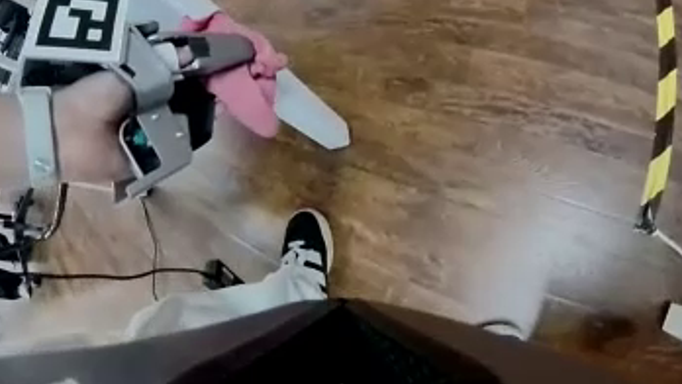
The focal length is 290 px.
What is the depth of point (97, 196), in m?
1.058
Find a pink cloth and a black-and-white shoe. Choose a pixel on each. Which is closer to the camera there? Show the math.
Pink cloth: pixel (245, 89), depth ≈ 28.0 cm
Black-and-white shoe: pixel (306, 240), depth ≈ 57.1 cm
Comparison: 28.0 < 57.1
Closer: pink cloth
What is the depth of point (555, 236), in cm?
45.8
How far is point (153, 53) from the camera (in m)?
0.184
